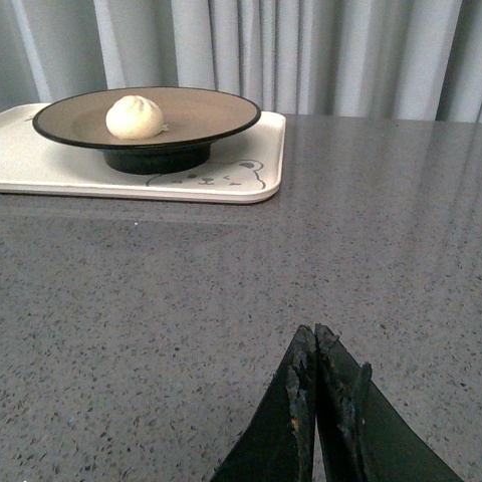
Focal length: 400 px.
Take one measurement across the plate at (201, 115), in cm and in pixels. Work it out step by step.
Physical size ≈ 18.3 cm
Edges: (36, 130), (241, 130)
Size in pixels = 241 − 36 = 205 px
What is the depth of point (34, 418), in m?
0.173
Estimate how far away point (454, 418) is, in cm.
17.8
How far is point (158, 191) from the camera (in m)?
0.343
